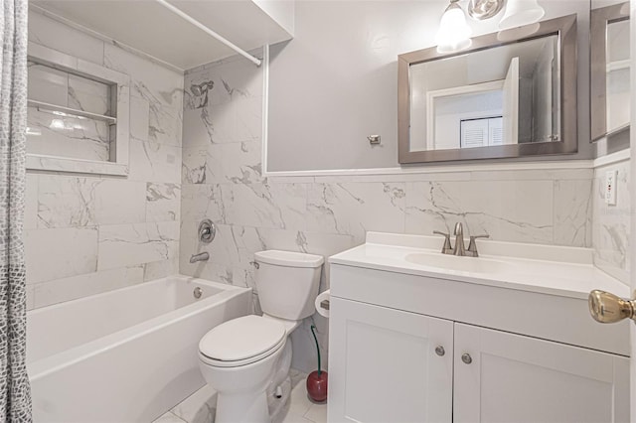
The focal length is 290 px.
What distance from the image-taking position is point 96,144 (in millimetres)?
1952

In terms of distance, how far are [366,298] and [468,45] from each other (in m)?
1.27

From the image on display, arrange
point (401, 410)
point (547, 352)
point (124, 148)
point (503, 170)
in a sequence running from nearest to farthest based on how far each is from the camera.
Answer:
point (547, 352)
point (401, 410)
point (503, 170)
point (124, 148)

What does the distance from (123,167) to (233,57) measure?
3.63ft

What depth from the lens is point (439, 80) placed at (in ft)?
4.75

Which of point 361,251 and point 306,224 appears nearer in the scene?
point 361,251

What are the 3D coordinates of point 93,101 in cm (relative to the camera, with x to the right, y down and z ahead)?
(-150, -73, 193)

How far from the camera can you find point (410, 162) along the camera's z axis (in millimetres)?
1494

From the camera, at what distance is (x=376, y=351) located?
45.1 inches

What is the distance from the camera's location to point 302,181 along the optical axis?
6.02 feet

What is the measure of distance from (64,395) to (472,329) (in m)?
1.56

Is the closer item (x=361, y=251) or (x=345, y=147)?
(x=361, y=251)

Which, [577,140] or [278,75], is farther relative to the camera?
[278,75]

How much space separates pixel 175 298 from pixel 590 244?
2.54 metres

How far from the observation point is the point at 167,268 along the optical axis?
7.63ft

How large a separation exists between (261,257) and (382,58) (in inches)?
52.3

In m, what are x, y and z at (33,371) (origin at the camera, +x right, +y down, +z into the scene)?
(-1.06, 0.60, 1.07)

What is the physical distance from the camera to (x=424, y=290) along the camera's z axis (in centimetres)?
104

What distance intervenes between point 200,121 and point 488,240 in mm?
2140

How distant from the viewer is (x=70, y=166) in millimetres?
1728

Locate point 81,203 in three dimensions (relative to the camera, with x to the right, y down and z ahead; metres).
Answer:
(-1.48, -0.05, 1.82)

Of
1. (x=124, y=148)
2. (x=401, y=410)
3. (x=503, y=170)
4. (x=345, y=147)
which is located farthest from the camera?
(x=124, y=148)

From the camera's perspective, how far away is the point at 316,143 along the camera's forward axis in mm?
1801
